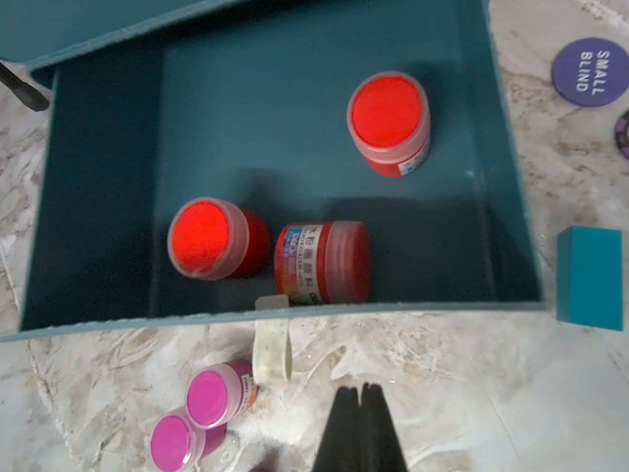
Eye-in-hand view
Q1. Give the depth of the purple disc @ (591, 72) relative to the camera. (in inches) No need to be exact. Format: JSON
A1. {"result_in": 8}

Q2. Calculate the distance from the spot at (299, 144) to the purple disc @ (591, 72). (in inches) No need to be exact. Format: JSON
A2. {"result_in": 8}

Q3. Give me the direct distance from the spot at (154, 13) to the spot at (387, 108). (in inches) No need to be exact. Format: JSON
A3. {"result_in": 4}

